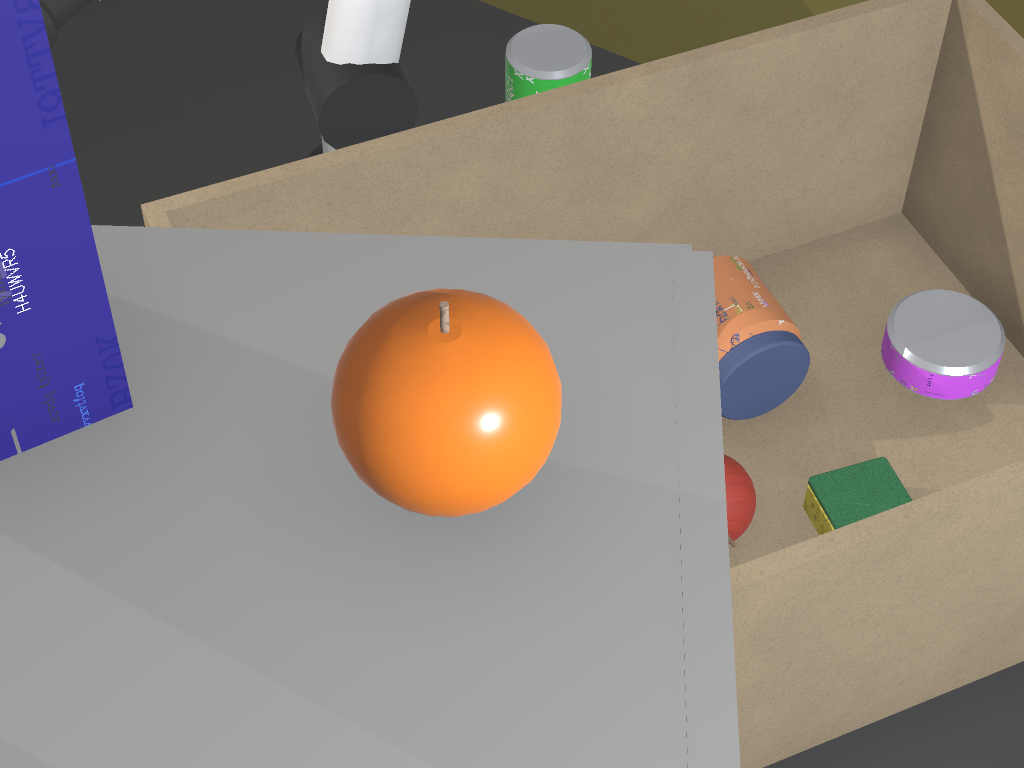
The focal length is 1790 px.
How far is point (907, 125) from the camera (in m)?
1.35
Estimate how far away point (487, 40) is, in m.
1.57
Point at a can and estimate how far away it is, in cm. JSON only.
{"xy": [942, 344], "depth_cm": 128.5}
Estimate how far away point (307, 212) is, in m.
1.16
